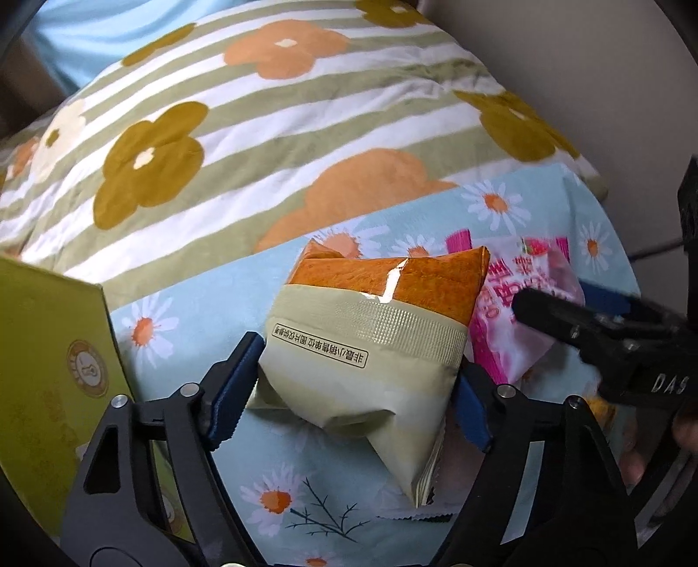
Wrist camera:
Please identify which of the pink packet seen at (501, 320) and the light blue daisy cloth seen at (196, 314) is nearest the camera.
the pink packet
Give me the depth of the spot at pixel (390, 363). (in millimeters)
roughly 84 millimeters
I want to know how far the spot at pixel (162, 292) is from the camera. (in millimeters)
roughly 161 millimeters
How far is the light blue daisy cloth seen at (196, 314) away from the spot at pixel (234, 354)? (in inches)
roughly 3.1 inches
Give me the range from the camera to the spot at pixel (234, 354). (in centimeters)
roughly 9.5 centimeters
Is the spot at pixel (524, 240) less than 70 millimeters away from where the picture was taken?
no
